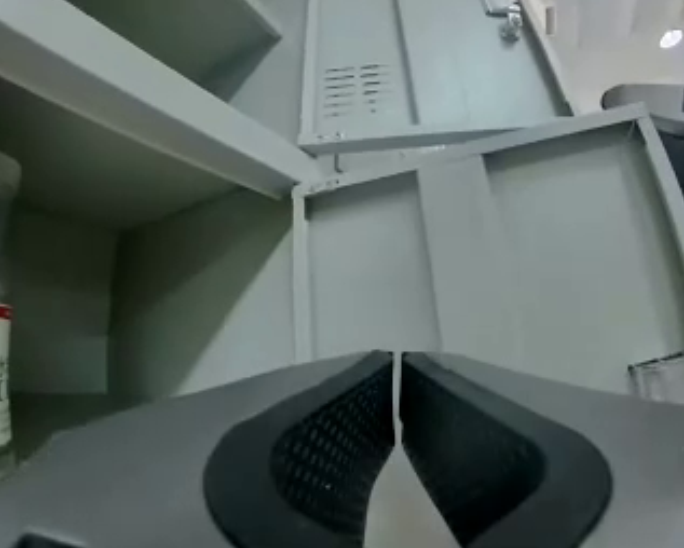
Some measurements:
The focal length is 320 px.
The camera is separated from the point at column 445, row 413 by 8.8 centimeters.
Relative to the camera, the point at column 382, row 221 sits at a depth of 21.6 centimeters.
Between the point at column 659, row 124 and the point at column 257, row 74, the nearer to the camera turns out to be the point at column 659, row 124.
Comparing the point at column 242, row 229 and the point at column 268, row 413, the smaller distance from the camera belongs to the point at column 268, row 413.
